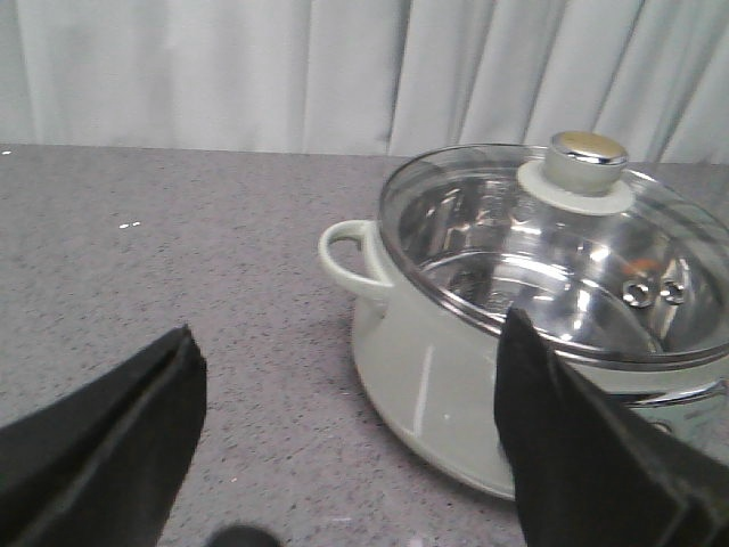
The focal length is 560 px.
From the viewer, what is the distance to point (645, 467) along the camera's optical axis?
2.80 inches

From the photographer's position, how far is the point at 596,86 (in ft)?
2.43

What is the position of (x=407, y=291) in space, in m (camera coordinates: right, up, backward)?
(0.023, -0.024, -0.308)

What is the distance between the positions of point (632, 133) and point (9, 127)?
0.81 meters

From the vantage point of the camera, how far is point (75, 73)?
633 millimetres

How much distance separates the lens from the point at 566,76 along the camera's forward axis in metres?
0.73

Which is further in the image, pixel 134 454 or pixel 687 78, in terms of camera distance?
pixel 687 78

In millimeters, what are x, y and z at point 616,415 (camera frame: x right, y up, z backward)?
(36, -24, -80)

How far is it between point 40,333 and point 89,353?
0.150 feet

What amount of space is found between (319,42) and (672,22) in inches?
17.46

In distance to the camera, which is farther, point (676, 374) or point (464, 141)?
point (464, 141)

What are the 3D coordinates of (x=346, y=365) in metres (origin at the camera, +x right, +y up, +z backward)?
(-0.014, -0.090, -0.428)

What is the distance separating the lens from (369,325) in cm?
35.3

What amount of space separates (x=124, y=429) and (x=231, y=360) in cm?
35.3

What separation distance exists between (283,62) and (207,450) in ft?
1.52

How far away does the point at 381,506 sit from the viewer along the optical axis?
33.6cm

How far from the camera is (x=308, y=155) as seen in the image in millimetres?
729

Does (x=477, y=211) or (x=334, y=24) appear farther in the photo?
(x=334, y=24)

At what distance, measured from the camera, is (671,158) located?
833mm

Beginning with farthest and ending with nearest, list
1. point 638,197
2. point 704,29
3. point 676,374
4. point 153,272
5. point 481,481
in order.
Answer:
point 704,29 → point 153,272 → point 638,197 → point 481,481 → point 676,374

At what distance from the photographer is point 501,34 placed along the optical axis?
2.223 ft

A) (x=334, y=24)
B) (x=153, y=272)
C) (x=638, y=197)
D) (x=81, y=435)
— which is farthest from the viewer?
(x=334, y=24)

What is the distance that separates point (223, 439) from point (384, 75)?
1.579ft
